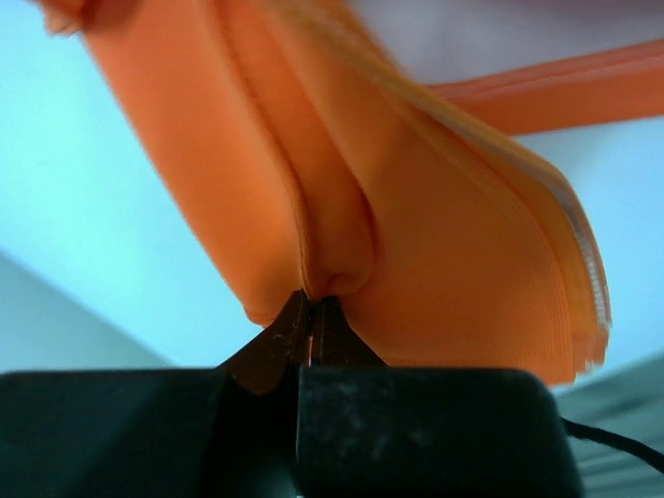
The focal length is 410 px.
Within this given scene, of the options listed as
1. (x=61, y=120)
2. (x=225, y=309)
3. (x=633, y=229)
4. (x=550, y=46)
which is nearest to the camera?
(x=550, y=46)

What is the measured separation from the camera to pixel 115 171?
0.237 m

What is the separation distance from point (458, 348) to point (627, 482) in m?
0.163

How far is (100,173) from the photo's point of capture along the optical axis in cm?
24.4

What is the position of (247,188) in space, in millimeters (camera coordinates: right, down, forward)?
(-33, -23, 154)

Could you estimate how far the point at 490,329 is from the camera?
0.141 m

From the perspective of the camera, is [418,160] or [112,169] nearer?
[418,160]

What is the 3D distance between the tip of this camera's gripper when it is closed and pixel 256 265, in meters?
0.029

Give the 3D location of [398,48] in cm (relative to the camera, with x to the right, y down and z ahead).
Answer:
(2.1, -6.6, 13.2)

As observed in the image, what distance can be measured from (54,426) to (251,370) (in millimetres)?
47

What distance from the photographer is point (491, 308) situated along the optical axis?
0.457 ft

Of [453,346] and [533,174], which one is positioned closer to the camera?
[533,174]

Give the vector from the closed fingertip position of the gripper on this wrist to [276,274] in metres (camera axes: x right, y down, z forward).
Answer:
(-0.016, -0.009, 0.003)

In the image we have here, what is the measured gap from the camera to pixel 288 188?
13.8 centimetres

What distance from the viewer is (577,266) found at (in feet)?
0.413

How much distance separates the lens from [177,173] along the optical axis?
0.545 feet

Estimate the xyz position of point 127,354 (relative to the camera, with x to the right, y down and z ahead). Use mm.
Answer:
(-227, 114, 439)

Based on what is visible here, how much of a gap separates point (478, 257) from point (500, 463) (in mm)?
113

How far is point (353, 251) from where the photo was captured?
14.1 centimetres

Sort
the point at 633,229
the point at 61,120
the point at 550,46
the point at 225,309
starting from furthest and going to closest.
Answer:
the point at 225,309 → the point at 61,120 → the point at 633,229 → the point at 550,46

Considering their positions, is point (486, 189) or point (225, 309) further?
point (225, 309)

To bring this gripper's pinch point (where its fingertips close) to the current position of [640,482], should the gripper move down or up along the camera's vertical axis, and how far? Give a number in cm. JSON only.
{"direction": "down", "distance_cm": 10.5}

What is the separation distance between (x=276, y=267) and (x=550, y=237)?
0.093 m

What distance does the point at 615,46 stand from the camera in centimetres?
10.9

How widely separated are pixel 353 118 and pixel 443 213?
1.67 inches

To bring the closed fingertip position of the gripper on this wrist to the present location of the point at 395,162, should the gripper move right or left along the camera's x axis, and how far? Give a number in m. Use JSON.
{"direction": "right", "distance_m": 0.026}

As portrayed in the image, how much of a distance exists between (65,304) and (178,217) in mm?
305
